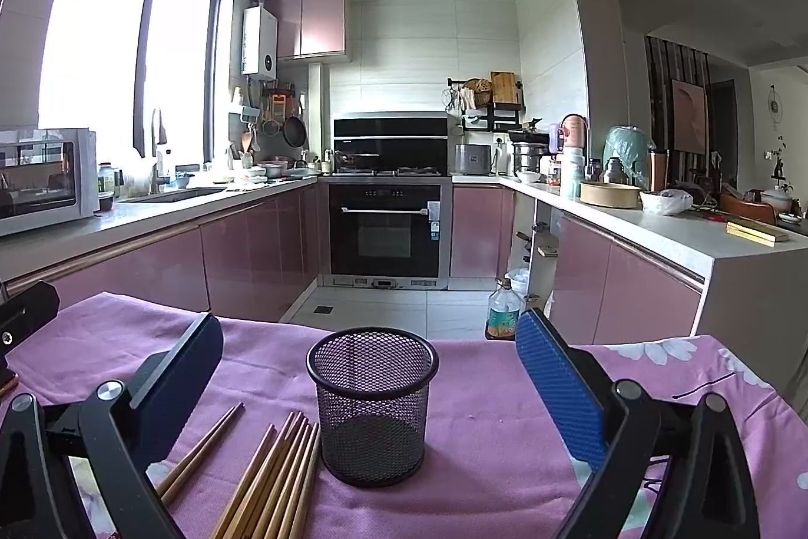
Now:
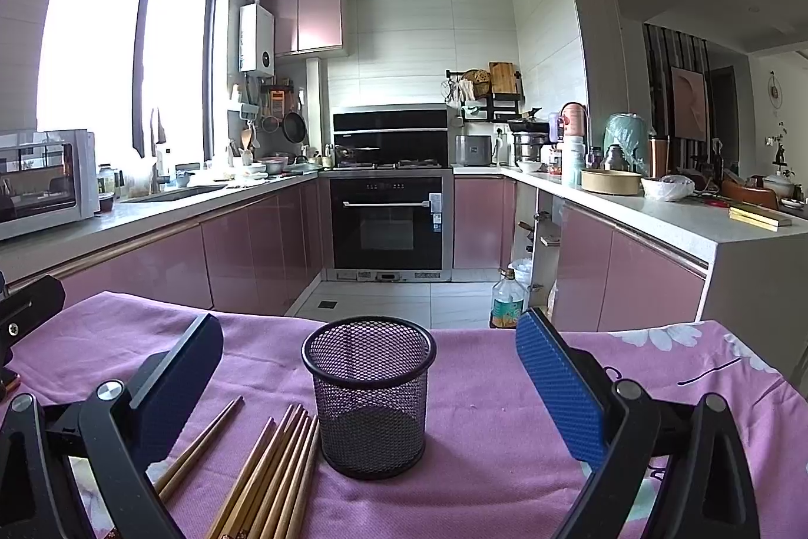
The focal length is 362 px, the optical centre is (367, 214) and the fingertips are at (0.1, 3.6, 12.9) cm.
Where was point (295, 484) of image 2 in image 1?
[296, 491]
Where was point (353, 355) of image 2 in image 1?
[355, 365]
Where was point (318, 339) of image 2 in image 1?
[322, 348]
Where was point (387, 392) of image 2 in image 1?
[390, 402]
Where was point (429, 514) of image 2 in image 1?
[428, 522]
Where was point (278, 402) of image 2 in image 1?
[278, 408]
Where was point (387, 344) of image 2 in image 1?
[388, 355]
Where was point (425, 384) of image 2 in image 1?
[426, 395]
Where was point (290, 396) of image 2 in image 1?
[290, 403]
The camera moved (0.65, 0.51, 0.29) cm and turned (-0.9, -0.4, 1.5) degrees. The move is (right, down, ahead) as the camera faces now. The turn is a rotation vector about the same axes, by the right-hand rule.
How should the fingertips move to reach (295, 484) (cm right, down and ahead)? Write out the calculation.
Match in image 1: (296, 491)
Lens distortion: too large to triangulate
Depth by eye ≈ 19.2 cm
Right of the camera ≈ -4.9 cm
Down from the camera ≈ 18.4 cm
From the fingertips = (right, down, depth) - fingertips = (-4.9, 18.4, 19.2) - (0.1, 3.6, 12.9) = (-5.0, 14.8, 6.3) cm
Between the fingers? no
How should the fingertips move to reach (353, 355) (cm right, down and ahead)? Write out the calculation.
Match in image 1: (355, 365)
Lens distortion: small
Corrected for the turn = (355, 365) rotated by (0.9, 0.4, -1.5) degrees = (361, 359)
Disparity in x = 361 - 353 = 8 px, too small to triangulate
Depth by eye ≈ 25.2 cm
Right of the camera ≈ -1.0 cm
Down from the camera ≈ 10.4 cm
From the fingertips = (right, down, depth) - fingertips = (-1.0, 10.4, 25.2) - (0.1, 3.6, 12.9) = (-1.1, 6.8, 12.3) cm
Between the fingers? no
